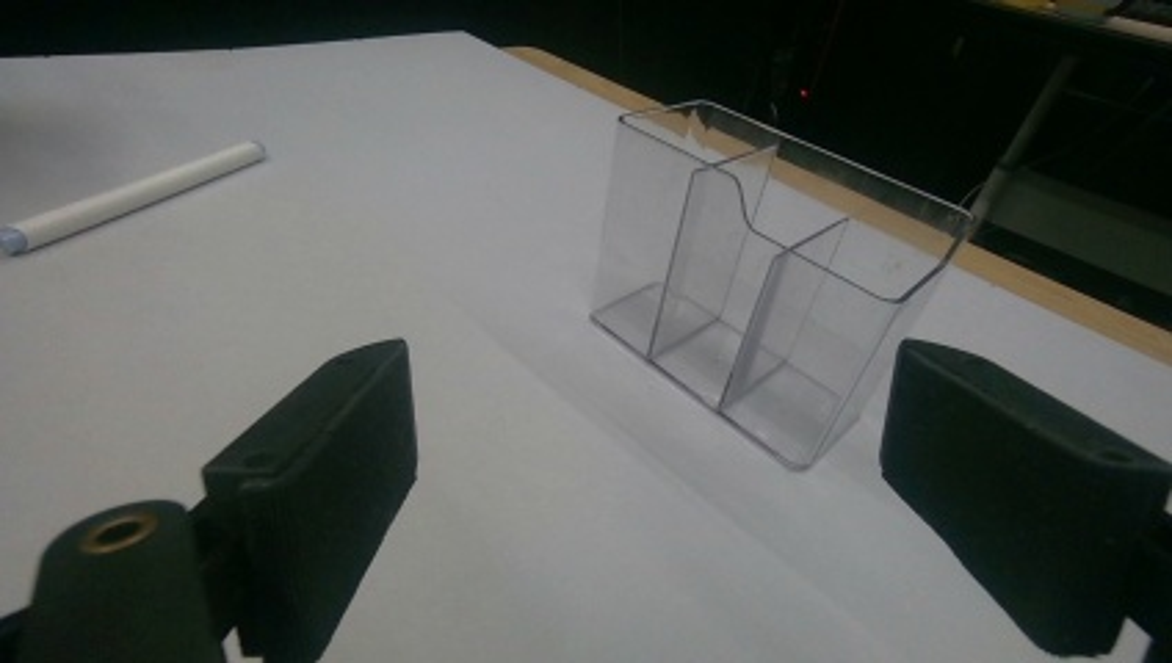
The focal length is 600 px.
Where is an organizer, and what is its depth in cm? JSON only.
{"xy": [775, 255], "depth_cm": 20.3}
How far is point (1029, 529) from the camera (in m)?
0.070
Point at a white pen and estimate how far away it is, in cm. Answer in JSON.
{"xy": [51, 227], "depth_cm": 28.8}
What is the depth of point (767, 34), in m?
1.712
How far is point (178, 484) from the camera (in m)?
0.199
